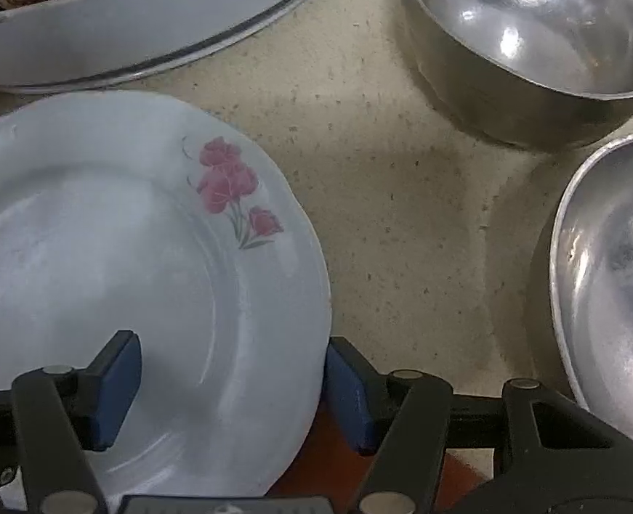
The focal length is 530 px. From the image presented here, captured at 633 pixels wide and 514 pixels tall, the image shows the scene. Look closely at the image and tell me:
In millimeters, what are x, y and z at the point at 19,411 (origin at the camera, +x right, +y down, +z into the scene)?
(-46, 26, 75)

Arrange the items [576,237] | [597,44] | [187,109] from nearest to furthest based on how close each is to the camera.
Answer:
1. [576,237]
2. [187,109]
3. [597,44]

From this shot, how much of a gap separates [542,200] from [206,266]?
0.432 feet

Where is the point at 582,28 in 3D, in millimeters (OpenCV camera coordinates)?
(115, -91, 193)

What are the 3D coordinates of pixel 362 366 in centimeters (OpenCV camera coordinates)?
(1.0, 2.3, 11.4)

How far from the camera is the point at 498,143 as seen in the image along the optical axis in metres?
0.211

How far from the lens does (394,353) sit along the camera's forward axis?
17.6 centimetres

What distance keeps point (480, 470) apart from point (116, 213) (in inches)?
5.50

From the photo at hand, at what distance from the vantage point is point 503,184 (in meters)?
0.203

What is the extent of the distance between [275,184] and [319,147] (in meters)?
0.059

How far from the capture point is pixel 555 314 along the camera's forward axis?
0.126m

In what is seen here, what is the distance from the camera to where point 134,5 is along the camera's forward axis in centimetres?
18.1

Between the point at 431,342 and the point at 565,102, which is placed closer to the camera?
the point at 565,102

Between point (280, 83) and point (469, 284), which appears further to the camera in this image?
point (280, 83)

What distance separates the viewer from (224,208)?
15.6 centimetres

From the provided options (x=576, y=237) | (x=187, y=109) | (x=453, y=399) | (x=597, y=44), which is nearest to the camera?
(x=453, y=399)

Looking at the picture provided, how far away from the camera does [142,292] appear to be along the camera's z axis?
155 millimetres

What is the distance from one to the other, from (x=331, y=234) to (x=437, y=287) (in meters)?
0.042

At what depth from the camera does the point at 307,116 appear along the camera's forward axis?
0.707 feet

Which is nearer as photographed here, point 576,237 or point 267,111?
point 576,237

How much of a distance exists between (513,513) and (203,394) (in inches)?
3.90

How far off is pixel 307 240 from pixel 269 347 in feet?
0.100

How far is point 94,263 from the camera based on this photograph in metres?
0.159
